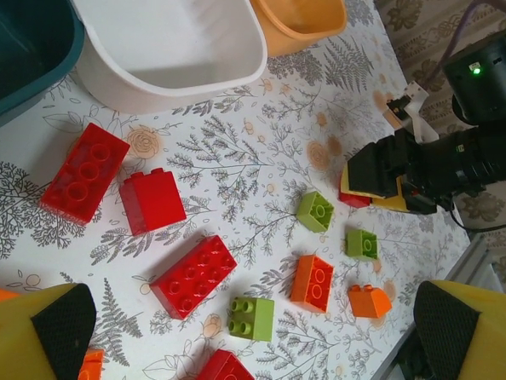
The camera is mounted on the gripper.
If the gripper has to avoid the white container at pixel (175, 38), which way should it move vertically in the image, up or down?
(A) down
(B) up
A

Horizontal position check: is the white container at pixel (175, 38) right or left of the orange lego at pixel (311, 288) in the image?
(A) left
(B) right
A

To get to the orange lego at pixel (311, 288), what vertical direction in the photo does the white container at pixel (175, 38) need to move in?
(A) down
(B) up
A

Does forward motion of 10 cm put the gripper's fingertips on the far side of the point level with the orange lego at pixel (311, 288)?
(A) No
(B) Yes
A

